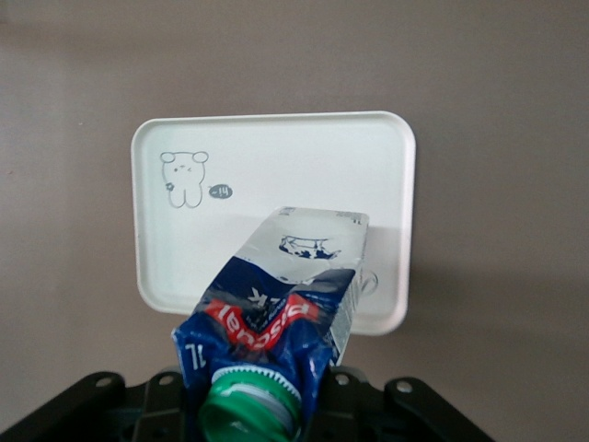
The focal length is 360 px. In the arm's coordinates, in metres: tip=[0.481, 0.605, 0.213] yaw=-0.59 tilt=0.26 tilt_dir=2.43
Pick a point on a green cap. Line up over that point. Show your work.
Green cap: at (251, 409)
Spot straight below the gripper: (338, 261)
Gap right in the picture ≈ 0.012 m (measured parallel to the ground, though from here the point appears left of the landing spot)
Gap up in the picture ≈ 0.011 m (measured parallel to the ground, though from here the point appears below the landing spot)
Picture right, in the arm's axes = (cos(yaw), sin(yaw)) = (cos(-0.59), sin(-0.59)) = (0.831, -0.556)
Picture up, in the arm's axes = (-sin(yaw), cos(yaw)) = (0.556, 0.831)
Move = gap right * picture right + gap up * picture up = 0.012 * (0.831, -0.556) + 0.011 * (0.556, 0.831) = (0.016, 0.002) m
Goal = tip + move = (0.481, 0.605) + (0.016, 0.002) = (0.497, 0.607) m
Length of the move = sqrt(0.016^2 + 0.002^2) = 0.016 m
Lined up already (within 0.02 m)? 0.016 < 0.02, so yes
